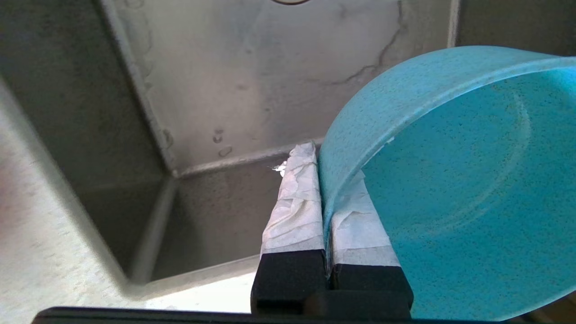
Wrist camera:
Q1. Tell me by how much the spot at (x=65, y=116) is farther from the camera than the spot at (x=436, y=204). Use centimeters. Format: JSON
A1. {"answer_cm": 6.4}

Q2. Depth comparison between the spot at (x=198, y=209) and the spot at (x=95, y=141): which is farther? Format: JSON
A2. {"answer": "spot at (x=198, y=209)"}

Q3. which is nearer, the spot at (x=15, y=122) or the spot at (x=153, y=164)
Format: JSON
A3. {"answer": "spot at (x=15, y=122)"}

